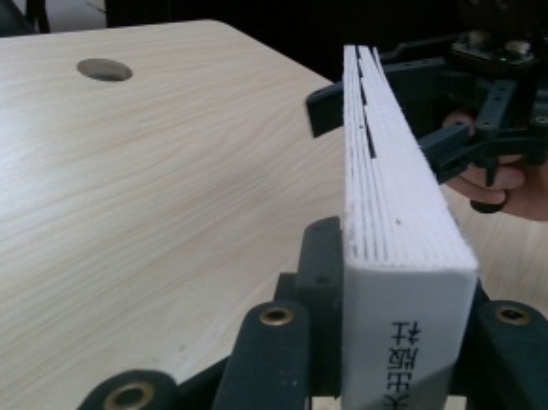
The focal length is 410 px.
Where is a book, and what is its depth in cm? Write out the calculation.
Position in the image: (409, 256)
Endpoints: (345, 248), (470, 249)
Apparent size = √((470 − 345)² + (249 − 248)²) = 125 px
Physical size ≈ 1.9 cm
Distance from the camera = focal length × physical size / apparent size = 410 × 1.9 / 125 = 6.2 cm
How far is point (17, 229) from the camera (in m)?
0.245
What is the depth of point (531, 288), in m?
0.367
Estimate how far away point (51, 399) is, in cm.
18.6
